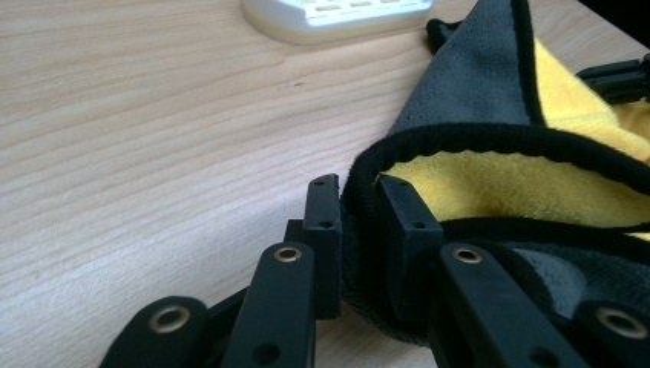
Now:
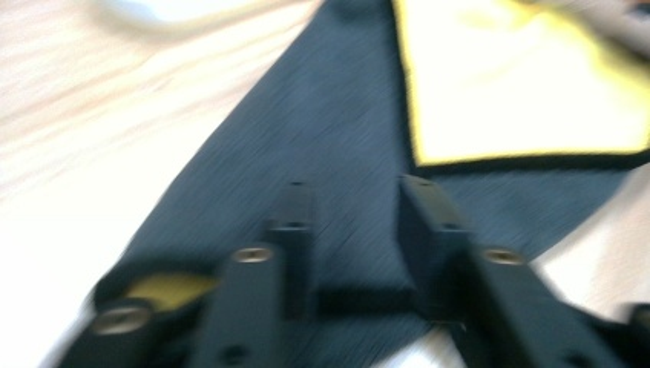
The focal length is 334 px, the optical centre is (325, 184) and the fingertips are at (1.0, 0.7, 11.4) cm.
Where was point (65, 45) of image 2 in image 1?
[215, 38]
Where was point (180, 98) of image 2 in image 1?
[311, 99]
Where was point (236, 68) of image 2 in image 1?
[357, 81]
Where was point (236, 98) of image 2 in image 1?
[358, 107]
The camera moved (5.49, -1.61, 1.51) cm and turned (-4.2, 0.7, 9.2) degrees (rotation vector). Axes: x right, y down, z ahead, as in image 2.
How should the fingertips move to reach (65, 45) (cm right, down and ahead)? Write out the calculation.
In image 1: (215, 38)
Lens distortion: small
Without the rotation = (215, 38) rotated by (4.2, -0.7, -9.2) degrees = (182, 28)
Shift in x = 182 − 65 = 117 px
Pixels from centre = 182 − 325 = -143 px
Depth = (focal length × move right − pixels from centre × move ahead) ÷ shift = (334 × 5.49 − (-143) × 1.51) ÷ 117 = (1833.66 − (-215.93)) ÷ 117 = 2049.59 ÷ 117 = 17.5 cm
Right of the camera ≈ -13.8 cm
Down from the camera ≈ -7.4 cm
Offset = (right, down, depth) − fingertips = (-13.8, -7.4, 17.5) − (1.0, 0.7, 11.4) = (-14.8, -8.1, 6.1) cm
Would the fingertips close on that exact spot? no
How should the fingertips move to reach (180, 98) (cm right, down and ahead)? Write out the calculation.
In image 1: (311, 99)
Lens distortion: small
Without the rotation = (311, 99) rotated by (4.2, -0.7, -9.2) degrees = (291, 76)
Shift in x = 291 − 180 = 111 px
Pixels from centre = 291 − 325 = -34 px
Depth = (focal length × move right − pixels from centre × move ahead) ÷ shift = (334 × 5.49 − (-34) × 1.51) ÷ 111 = (1833.66 − (-51.34)) ÷ 111 = 1885 ÷ 111 = 17.0 cm
Right of the camera = (x − centre x) × depth ÷ focal length = (180 − 325) × 17.0 ÷ 334 = -7.4 cm
Down from the camera = (y − centre y) × depth ÷ focal length = (98 − 184) × 17.0 ÷ 334 = -4.4 cm
Offset = (right, down, depth) − fingertips = (-7.4, -4.4, 17.0) − (1.0, 0.7, 11.4) = (-8.4, -5.1, 5.6) cm
Would the fingertips close on that exact spot? no
